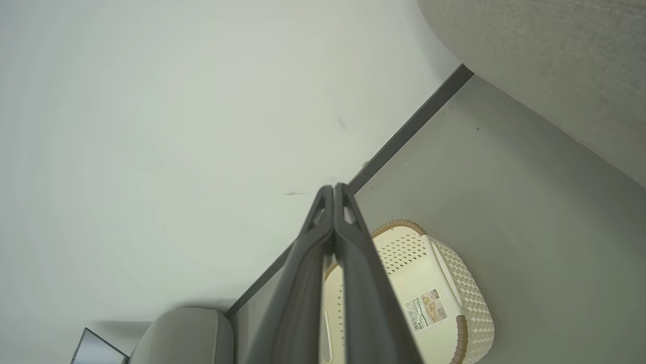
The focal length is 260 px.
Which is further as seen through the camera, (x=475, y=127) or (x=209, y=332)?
(x=209, y=332)

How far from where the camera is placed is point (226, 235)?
0.841 meters

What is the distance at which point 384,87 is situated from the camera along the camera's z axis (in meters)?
0.564

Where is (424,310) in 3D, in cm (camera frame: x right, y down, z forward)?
(18.5, 23.4, 47.6)

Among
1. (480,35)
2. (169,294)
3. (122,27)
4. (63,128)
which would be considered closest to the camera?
(480,35)

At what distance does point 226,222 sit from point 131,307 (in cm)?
70.8

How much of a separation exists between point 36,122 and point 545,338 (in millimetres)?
907

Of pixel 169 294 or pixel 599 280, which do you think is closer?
pixel 599 280

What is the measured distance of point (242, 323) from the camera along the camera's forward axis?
1065mm

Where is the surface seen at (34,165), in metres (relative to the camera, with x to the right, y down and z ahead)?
(-0.609, -0.035, 0.518)

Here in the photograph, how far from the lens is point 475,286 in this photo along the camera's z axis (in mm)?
410

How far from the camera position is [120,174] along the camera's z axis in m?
0.597

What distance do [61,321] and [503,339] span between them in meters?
1.478

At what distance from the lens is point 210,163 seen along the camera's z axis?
2.050ft

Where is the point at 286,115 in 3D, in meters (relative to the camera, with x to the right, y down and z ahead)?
(-0.080, -0.145, 0.569)

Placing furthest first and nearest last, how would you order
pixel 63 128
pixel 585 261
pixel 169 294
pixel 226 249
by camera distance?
pixel 169 294 > pixel 226 249 > pixel 63 128 > pixel 585 261

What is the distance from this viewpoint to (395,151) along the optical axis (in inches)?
27.04

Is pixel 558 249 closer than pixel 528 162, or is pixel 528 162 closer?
pixel 558 249

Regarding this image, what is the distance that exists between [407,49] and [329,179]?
14.52 inches

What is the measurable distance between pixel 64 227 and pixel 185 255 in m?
0.333

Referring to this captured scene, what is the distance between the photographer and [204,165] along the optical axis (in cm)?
62.6

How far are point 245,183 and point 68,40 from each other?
42.9 centimetres

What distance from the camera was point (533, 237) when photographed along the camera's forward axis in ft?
1.288
